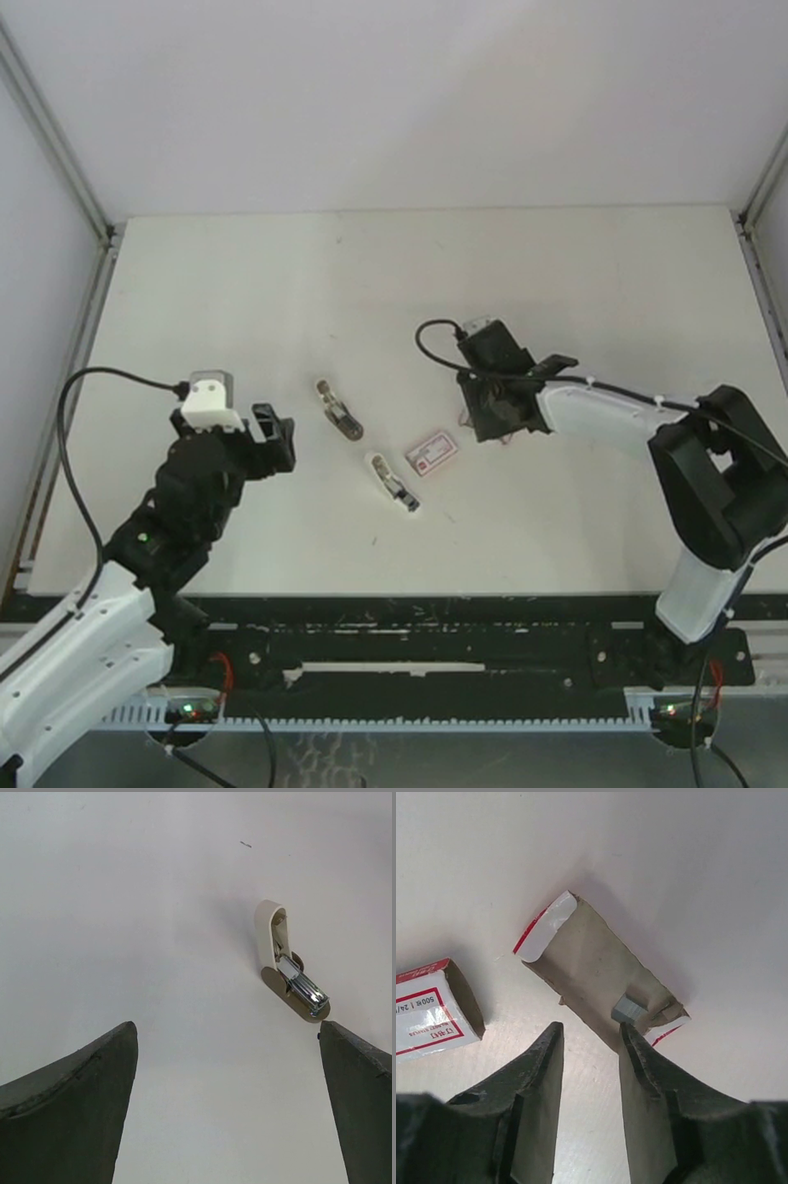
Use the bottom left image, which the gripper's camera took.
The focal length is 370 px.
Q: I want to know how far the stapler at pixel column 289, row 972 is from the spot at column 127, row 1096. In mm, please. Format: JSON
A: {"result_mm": 192}
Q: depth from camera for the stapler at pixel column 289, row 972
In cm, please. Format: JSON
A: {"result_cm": 29.2}
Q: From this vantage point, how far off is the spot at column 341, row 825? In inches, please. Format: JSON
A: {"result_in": 15.6}
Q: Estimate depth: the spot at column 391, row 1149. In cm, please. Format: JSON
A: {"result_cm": 8.0}
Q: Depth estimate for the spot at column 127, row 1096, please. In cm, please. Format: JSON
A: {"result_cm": 13.7}
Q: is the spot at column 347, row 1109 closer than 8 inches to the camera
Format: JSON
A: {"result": true}
